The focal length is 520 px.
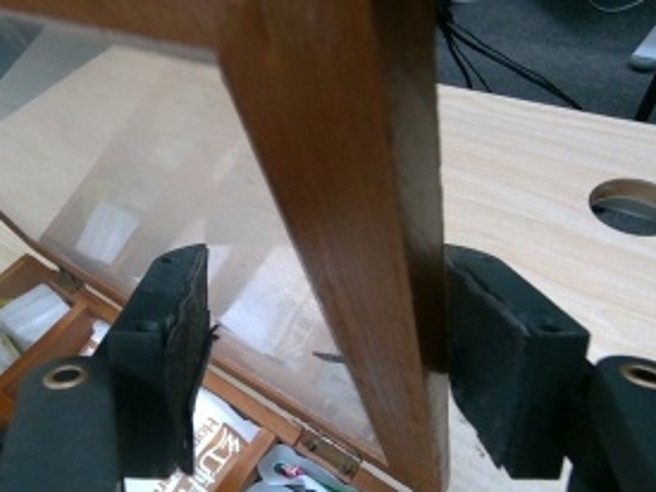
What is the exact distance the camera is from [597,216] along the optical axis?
34.7 centimetres

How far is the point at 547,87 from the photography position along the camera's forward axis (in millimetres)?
1426

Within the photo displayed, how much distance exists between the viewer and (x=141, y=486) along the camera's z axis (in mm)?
206

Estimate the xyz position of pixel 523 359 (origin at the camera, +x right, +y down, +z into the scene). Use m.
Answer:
(0.026, 0.015, 0.072)

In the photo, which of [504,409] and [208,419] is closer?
[504,409]

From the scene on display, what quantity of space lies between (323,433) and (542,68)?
1536 millimetres

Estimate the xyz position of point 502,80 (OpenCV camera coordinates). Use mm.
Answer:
(472, -455, 1473)

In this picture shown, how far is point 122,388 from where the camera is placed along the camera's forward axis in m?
0.068

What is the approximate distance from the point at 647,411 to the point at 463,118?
375 millimetres

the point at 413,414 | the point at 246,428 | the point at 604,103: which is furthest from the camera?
the point at 604,103

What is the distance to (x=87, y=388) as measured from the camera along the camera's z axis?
0.195 feet

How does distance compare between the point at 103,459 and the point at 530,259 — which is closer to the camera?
the point at 103,459

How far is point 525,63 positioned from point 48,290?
1.536 meters

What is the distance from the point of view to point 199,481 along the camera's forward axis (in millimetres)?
205

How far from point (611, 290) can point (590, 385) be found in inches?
9.98

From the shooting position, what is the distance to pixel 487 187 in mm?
358

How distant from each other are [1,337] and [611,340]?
321 millimetres

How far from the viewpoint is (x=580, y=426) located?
0.070 m

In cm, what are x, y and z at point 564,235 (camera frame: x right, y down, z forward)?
(13.9, -0.6, 32.3)

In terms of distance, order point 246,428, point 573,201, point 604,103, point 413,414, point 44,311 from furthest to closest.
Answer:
1. point 604,103
2. point 573,201
3. point 44,311
4. point 246,428
5. point 413,414

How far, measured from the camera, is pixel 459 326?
87mm

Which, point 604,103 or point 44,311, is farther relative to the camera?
point 604,103

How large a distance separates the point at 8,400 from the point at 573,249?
311mm
